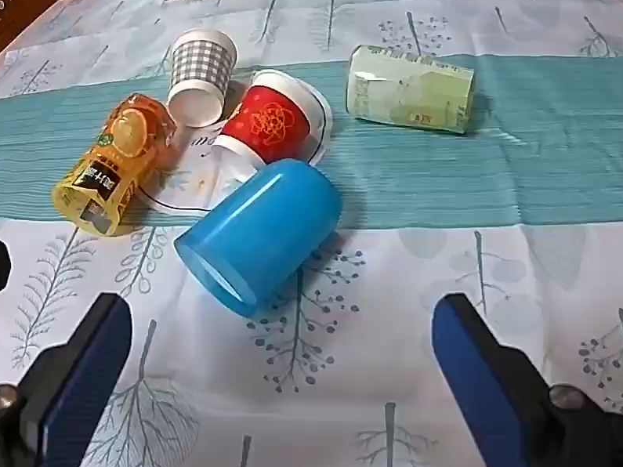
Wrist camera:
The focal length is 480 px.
Vertical direction in the photo, the orange printed cup at (116, 163) to the grey checked paper cup at (202, 73): up.
With respect to the orange printed cup at (116, 163), the blue plastic cup at (261, 227) is positioned to the right in the frame.
Since the pale green cup at (410, 98) won't move, the blue plastic cup at (261, 227) must go to the right in the image to meet it.
versus the blue plastic cup at (261, 227), the grey checked paper cup at (202, 73) in camera depth: farther
For horizontal centring in the image, the grey checked paper cup at (202, 73) has to move to the right.
In this photo, the way the red paper cup at (269, 124) must go, left or right, to reach the orange printed cup at (116, 163) is left.
the on-screen vertical direction for getting the pale green cup at (410, 98) to the blue plastic cup at (261, 227) is down
